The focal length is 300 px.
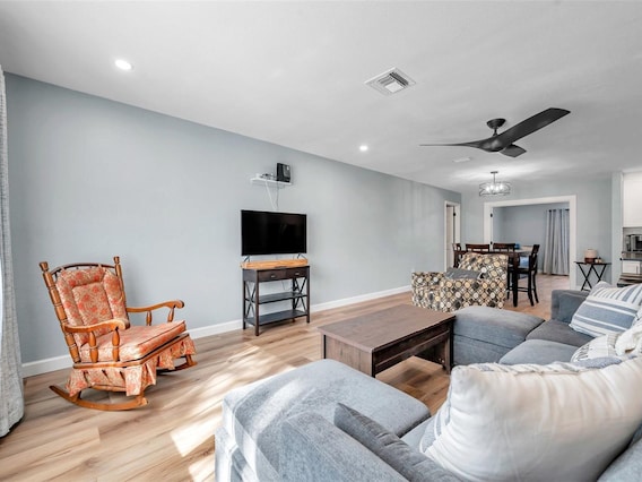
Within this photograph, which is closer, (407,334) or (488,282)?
(407,334)

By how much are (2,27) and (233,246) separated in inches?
98.5

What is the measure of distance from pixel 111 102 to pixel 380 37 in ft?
8.55

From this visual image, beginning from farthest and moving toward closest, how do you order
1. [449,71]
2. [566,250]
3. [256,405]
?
[566,250]
[449,71]
[256,405]

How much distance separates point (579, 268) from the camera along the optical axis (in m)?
6.48

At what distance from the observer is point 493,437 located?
576 millimetres

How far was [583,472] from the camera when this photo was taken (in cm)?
60

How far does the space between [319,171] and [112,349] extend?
3.52 m

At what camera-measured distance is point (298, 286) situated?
14.7 ft

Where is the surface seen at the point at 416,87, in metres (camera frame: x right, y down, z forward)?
(0.82, -1.31, 2.57)

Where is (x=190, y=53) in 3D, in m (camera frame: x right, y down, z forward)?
(-0.92, -1.32, 2.15)

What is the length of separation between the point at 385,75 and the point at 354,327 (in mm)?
1977

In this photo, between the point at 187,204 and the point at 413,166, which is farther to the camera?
the point at 413,166

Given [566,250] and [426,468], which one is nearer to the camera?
[426,468]

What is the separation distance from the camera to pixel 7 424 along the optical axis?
1830 millimetres

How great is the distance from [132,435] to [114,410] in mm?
329

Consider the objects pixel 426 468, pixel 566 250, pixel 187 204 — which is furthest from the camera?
pixel 566 250

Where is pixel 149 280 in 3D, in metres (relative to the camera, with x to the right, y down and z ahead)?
(-1.77, 0.40, 3.16)

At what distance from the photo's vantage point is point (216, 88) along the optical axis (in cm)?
265

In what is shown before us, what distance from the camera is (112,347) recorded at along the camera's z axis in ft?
6.82

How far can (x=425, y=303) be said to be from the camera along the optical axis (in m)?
3.92

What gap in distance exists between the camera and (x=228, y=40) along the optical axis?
200 centimetres

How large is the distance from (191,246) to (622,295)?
3.80m
